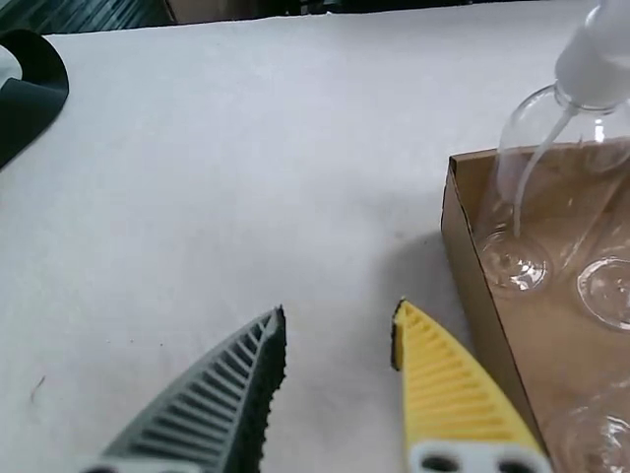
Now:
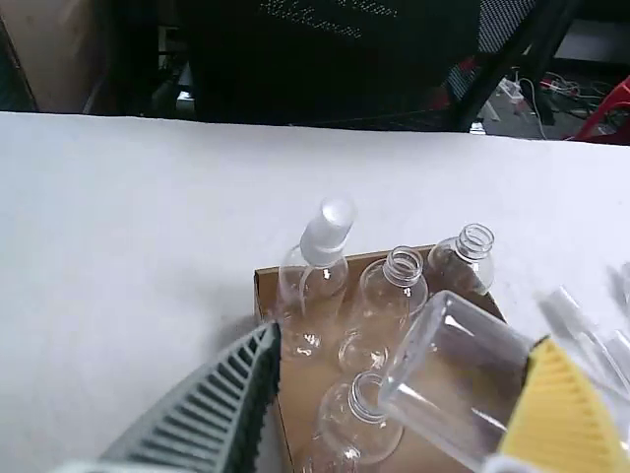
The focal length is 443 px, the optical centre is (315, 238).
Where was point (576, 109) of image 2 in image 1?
out of view
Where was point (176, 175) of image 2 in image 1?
[330, 75]
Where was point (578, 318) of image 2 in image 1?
out of view
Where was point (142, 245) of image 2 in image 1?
[292, 151]
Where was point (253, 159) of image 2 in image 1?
[424, 51]
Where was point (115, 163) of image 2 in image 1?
[261, 66]
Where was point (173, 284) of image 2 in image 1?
[331, 193]
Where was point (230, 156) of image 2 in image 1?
[395, 50]
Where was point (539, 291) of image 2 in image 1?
out of view
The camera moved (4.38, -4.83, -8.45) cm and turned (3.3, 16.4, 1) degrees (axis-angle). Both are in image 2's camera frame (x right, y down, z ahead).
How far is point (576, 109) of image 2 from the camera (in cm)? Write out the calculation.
Match in image 1: out of view, so can't triangulate
Depth by eye ≈ 219.0 cm
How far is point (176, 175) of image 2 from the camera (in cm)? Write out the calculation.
Match in image 1: (330, 75)
Lens distortion: small
Without the rotation = (330, 75) rotated by (-3.3, -16.4, -1) degrees = (199, 100)
Parallax in y = 100 − 175 = -75 px
Pixels from centre = 100 − 238 = -138 px
Depth = (focal length × move down − pixels from centre × move ahead) ÷ parallax = (443 × (-4.83) − (-138) × (-8.45)) ÷ (-75) = (-2139.69 − 1166.1) ÷ (-75) = -3305.79 ÷ (-75) = 44.1 cm
